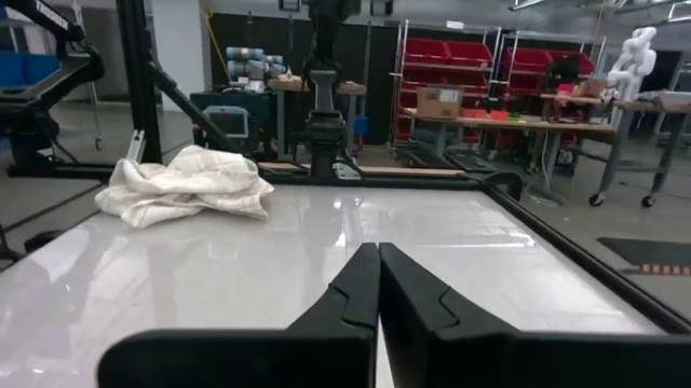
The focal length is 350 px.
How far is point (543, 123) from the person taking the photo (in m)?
2.76

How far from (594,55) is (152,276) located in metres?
4.79

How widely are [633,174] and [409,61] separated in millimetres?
2713

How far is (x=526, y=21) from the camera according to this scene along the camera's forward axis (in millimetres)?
3724

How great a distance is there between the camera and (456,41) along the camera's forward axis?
11.697ft

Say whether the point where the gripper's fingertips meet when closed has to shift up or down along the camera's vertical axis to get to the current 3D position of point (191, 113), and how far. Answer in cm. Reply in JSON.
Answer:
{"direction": "up", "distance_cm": 18.1}

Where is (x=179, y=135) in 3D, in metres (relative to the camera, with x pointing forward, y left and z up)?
(3.132, 1.518, 0.544)

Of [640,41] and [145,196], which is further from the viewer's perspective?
[640,41]

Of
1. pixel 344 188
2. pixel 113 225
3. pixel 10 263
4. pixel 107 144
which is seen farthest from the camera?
pixel 107 144

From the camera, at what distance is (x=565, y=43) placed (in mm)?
3725

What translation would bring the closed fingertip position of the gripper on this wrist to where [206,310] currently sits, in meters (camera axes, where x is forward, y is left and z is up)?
(0.239, 0.152, -0.097)

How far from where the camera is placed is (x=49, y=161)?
71.0cm

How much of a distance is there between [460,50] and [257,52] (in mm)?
2162

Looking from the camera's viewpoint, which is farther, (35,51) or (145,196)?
(35,51)

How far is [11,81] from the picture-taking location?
3228 mm

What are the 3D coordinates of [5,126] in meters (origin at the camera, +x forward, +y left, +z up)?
(0.663, 0.654, 0.132)

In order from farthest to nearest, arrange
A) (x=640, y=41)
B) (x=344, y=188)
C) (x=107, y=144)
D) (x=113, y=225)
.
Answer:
(x=107, y=144), (x=640, y=41), (x=344, y=188), (x=113, y=225)

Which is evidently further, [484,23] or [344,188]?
[484,23]

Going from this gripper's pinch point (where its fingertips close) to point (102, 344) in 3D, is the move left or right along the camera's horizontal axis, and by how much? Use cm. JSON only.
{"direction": "left", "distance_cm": 22.3}

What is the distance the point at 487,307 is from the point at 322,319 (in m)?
0.37

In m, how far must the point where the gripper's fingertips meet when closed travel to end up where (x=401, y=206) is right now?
0.55

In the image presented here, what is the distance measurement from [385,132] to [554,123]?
1.62 metres

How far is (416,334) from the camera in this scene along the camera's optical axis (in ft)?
0.23

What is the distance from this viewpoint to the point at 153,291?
0.37 meters

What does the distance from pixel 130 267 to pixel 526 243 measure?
0.54 m

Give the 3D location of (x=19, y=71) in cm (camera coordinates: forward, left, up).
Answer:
(329.9, 312.1, 117.9)

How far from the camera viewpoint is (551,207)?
9.583ft
